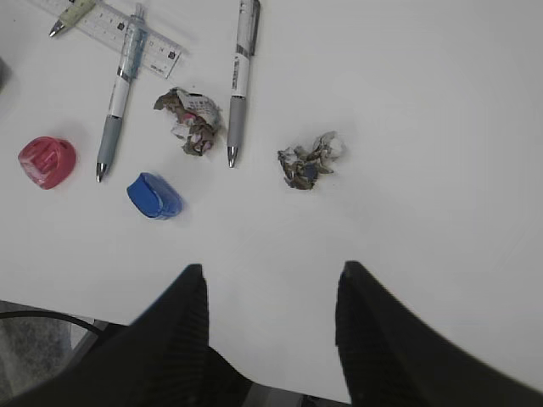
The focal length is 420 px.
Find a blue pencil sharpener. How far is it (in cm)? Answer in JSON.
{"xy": [151, 194], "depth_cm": 30.7}
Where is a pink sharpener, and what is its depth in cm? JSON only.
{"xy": [47, 157], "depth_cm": 34.4}
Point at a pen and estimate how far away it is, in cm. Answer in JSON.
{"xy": [240, 82], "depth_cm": 32.5}
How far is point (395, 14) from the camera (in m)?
0.32
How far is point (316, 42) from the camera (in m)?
0.33
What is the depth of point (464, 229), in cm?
30.5
